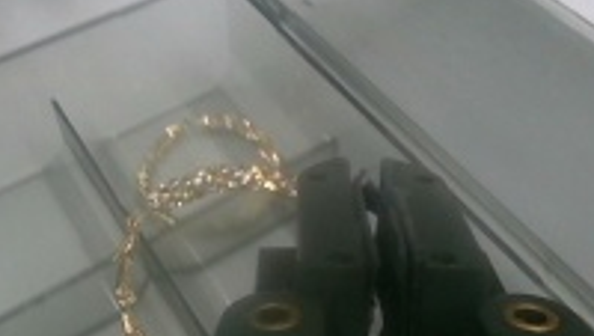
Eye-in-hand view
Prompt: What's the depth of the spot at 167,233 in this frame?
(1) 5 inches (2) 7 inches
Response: 2

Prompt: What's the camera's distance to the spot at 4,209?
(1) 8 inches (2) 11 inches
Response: 1

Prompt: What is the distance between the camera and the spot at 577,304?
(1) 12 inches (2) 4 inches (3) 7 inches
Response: 3

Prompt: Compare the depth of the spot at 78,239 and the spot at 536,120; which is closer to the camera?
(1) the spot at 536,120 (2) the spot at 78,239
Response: 2

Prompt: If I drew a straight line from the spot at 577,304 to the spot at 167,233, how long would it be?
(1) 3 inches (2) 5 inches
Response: 2

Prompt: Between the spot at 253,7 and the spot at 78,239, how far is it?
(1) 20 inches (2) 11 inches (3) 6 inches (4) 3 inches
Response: 4

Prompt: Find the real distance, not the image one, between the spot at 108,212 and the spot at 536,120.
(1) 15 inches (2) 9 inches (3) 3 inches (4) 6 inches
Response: 4

